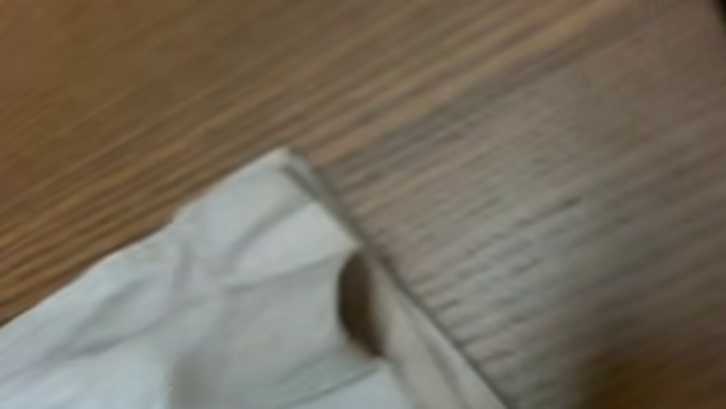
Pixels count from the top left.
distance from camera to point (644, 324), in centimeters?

15.1 centimeters

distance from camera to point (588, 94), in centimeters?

16.2 centimeters

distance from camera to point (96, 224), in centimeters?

19.1 centimeters

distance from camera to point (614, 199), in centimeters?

15.7 centimeters

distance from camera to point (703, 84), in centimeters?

15.6 centimeters

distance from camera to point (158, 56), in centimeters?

19.6 centimeters

